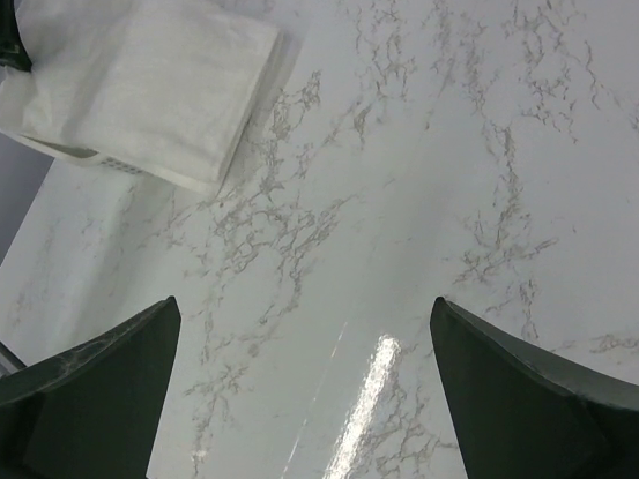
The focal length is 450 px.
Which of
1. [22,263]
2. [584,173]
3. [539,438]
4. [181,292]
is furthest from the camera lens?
[22,263]

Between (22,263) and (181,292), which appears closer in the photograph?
(181,292)

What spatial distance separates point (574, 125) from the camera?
1.245 feet

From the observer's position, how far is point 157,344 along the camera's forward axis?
0.127m

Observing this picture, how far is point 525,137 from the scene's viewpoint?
0.395 m

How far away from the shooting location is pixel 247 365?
445 millimetres

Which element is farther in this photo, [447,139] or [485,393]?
[447,139]

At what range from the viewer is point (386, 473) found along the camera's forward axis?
0.358 m

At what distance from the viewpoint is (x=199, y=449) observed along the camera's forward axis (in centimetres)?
44.0

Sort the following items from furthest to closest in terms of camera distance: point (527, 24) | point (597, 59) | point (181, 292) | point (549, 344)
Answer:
point (181, 292) > point (527, 24) > point (597, 59) > point (549, 344)

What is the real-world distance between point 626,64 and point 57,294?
2.289ft

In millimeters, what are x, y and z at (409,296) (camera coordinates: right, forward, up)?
(78, 395, -50)

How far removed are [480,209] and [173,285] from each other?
34.3 cm

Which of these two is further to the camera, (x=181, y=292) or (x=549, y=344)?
(x=181, y=292)

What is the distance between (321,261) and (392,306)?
86 mm

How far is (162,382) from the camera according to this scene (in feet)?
0.432

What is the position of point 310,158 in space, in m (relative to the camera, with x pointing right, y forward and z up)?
(-0.010, 0.491, 0.087)

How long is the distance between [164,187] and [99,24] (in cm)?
23.5

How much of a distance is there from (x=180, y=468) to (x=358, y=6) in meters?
0.542

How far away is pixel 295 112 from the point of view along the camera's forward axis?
0.522m

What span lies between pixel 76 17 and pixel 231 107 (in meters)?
0.293

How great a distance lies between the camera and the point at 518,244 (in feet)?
1.212

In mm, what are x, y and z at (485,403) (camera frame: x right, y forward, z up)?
(39, 106, -39)
